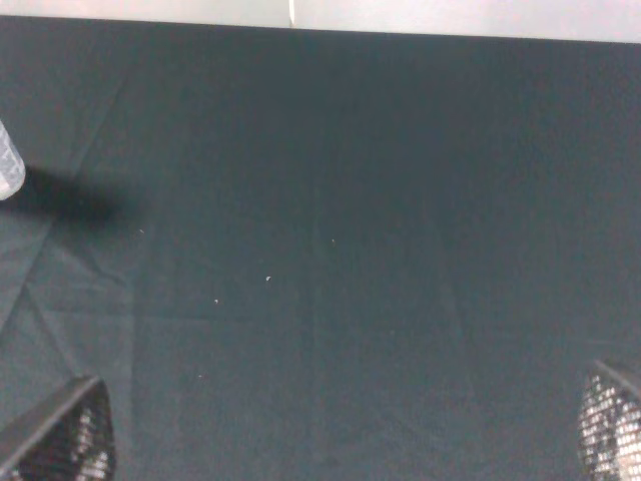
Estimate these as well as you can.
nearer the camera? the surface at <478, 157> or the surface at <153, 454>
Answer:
surface at <153, 454>
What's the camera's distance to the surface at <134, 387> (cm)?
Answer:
38.7
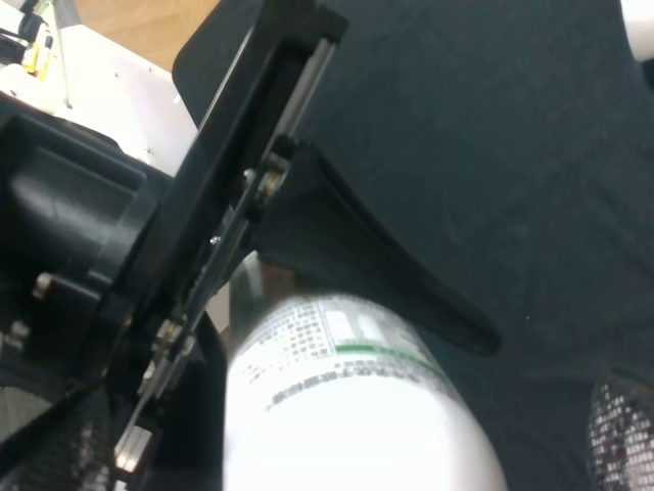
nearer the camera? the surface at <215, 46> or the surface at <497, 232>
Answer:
surface at <497, 232>
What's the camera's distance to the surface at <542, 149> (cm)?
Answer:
40.9
